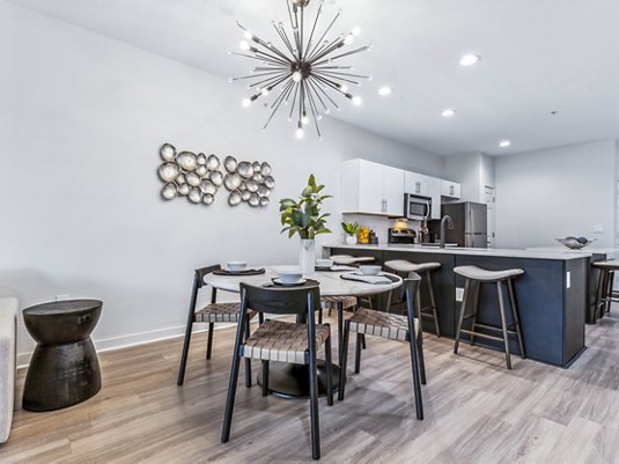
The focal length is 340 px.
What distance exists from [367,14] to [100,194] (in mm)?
2549

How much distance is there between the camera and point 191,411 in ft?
6.30

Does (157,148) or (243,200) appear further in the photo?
(243,200)

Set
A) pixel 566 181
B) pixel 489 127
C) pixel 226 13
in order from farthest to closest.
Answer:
pixel 566 181 > pixel 489 127 > pixel 226 13

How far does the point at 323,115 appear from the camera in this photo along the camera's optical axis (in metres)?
4.65

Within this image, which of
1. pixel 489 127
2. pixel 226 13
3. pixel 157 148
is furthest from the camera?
pixel 489 127

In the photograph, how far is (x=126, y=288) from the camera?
2.94 meters

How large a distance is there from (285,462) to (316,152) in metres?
3.65

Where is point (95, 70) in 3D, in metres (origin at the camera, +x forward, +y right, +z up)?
(2.78, -1.78, 1.34)

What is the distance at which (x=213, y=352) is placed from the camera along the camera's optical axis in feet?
9.41

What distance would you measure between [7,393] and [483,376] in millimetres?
2831

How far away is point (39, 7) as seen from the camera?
2.48m

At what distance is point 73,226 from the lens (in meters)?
2.67

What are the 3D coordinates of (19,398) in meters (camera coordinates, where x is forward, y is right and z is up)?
(2.02, -1.76, -1.01)

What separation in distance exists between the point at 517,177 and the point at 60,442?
750 cm

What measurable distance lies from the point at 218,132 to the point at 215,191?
0.62 m

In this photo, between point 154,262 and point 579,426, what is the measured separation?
3.22 m

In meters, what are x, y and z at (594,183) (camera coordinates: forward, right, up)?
(5.72, 4.69, 0.80)

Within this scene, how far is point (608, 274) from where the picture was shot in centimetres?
444

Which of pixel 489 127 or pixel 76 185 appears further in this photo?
pixel 489 127

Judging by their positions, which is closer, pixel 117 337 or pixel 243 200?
pixel 117 337

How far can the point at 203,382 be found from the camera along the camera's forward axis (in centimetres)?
229

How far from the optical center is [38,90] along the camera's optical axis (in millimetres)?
2520
